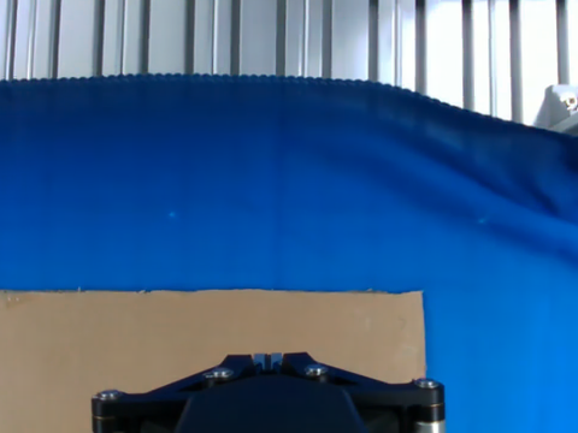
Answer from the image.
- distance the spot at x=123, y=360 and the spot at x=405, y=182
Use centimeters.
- Estimated: 27.9 cm.
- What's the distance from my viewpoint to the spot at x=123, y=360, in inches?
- Approximately 17.6 in.
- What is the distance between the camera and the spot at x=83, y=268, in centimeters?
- Somewhere near 45.7 cm.
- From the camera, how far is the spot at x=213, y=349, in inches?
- About 17.7 in from the camera.
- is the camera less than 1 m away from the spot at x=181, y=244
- Yes.
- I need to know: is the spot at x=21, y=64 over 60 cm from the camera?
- No.
